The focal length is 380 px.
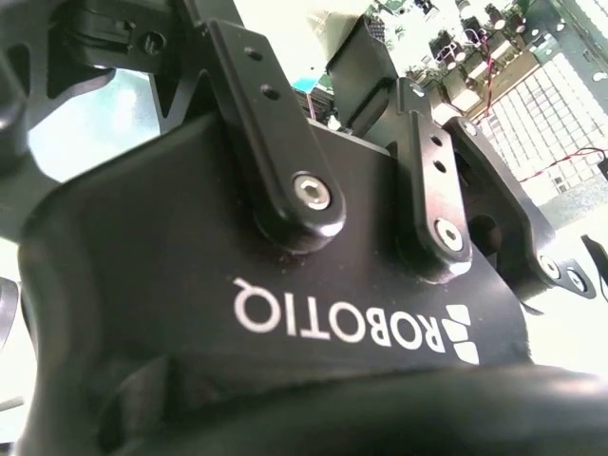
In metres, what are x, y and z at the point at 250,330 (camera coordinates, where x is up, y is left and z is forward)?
(-0.017, 0.008, 0.060)

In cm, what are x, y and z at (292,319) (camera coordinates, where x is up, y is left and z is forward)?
(-1.6, 0.2, 6.5)

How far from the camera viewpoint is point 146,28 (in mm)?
117

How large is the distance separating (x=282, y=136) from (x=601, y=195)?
0.183m

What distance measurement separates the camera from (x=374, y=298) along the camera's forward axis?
0.076 meters

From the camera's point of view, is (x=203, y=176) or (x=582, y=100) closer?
(x=203, y=176)

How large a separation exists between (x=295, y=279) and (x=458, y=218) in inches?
1.92

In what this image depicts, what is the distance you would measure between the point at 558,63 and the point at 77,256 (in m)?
0.279

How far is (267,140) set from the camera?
7.7 cm

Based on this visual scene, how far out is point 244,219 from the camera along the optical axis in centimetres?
7.2

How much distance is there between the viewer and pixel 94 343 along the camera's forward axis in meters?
0.052

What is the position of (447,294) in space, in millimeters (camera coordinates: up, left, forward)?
(-16, -34, 87)

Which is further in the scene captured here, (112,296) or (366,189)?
(366,189)

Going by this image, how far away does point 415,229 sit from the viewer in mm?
86

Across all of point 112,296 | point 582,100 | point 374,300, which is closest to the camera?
point 112,296

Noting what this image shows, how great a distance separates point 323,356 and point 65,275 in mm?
42

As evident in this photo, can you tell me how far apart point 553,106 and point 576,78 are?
0.018 m

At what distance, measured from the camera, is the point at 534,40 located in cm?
24.1

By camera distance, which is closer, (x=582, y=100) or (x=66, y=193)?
(x=66, y=193)

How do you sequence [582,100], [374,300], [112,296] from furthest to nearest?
[582,100] > [374,300] > [112,296]

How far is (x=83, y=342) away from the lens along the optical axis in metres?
0.053

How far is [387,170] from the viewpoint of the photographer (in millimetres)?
103
